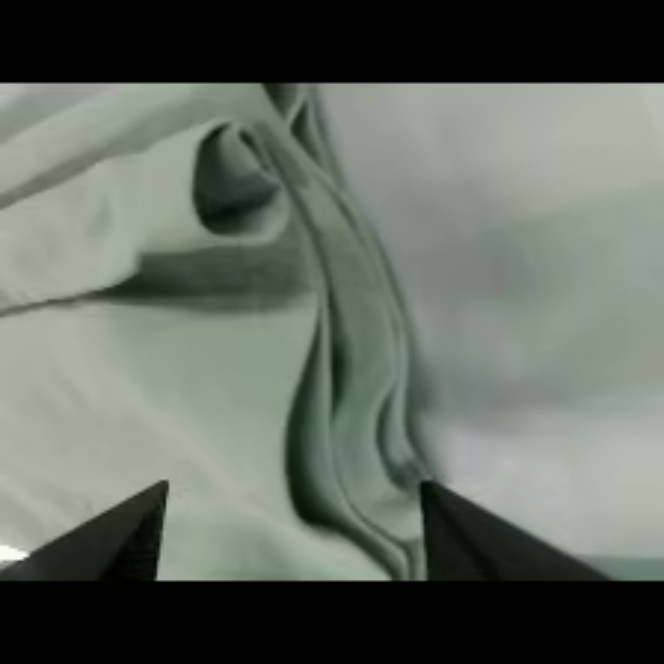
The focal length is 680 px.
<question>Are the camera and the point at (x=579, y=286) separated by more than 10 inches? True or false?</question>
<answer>false</answer>
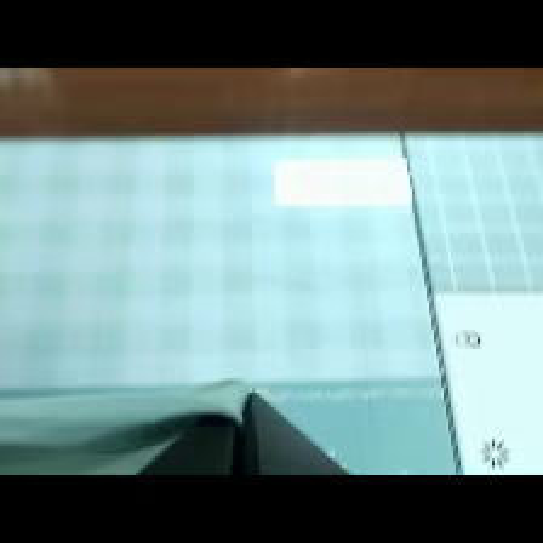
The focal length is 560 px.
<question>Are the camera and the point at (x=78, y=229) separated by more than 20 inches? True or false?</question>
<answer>true</answer>
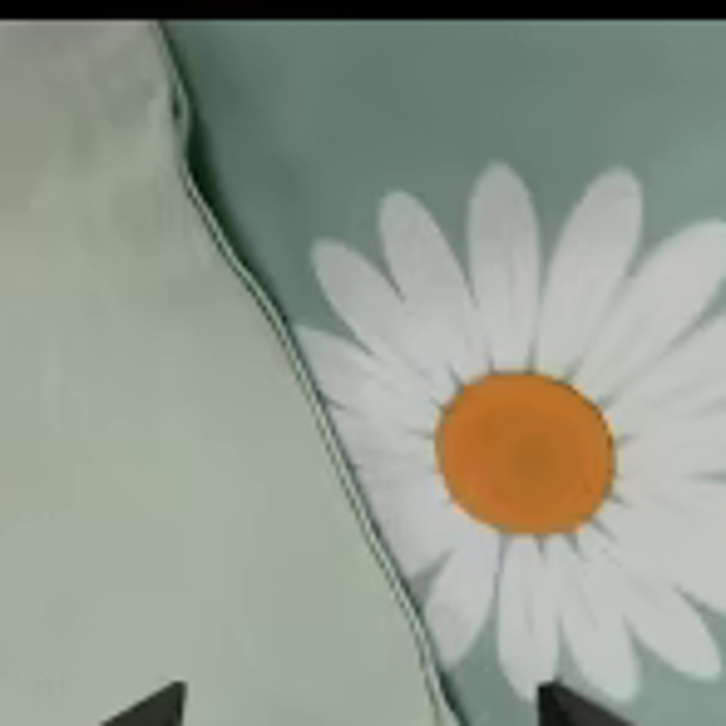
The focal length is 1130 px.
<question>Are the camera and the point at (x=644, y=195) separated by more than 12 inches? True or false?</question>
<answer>false</answer>
